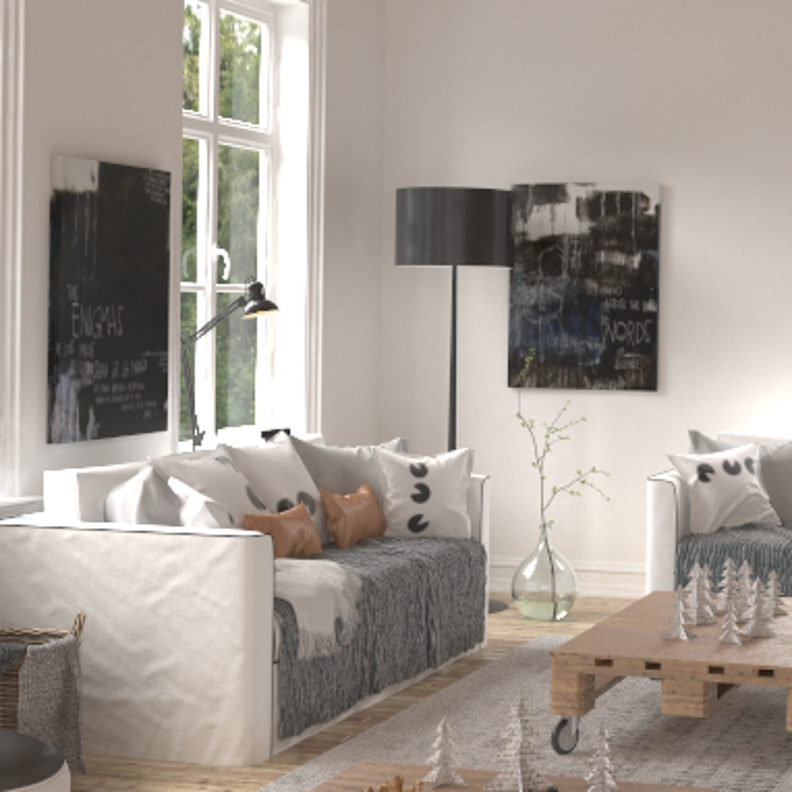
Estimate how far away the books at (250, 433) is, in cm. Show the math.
Opposite edges: (216, 438), (289, 429)
Actual size ≈ 29.0 cm
Apparent size = sqrt((289 - 216)^2 + (438 - 429)^2) = 74 px
Focal length ≈ 1840 px
Depth = focal length * actual size / apparent size = 1840 * 29.0 / 74 = 721.1 cm
